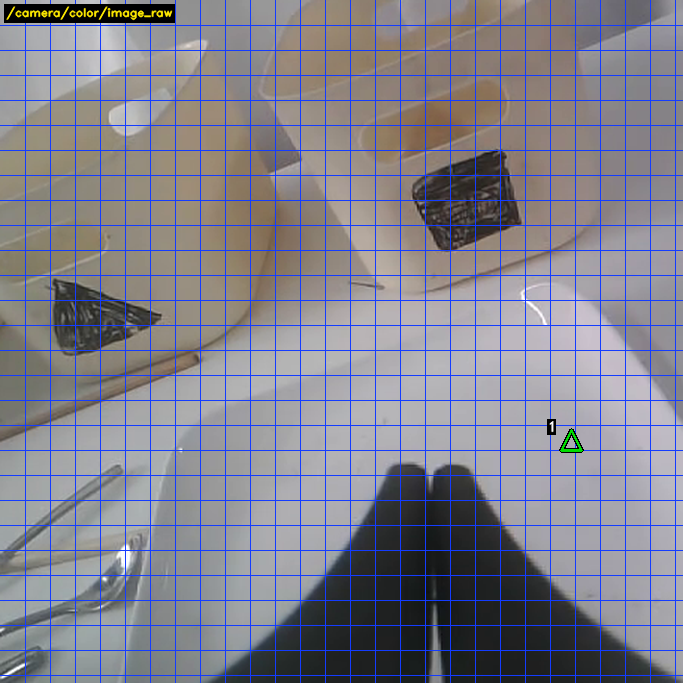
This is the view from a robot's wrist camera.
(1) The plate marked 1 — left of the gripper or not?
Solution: No.
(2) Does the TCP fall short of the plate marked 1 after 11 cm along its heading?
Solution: Yes.
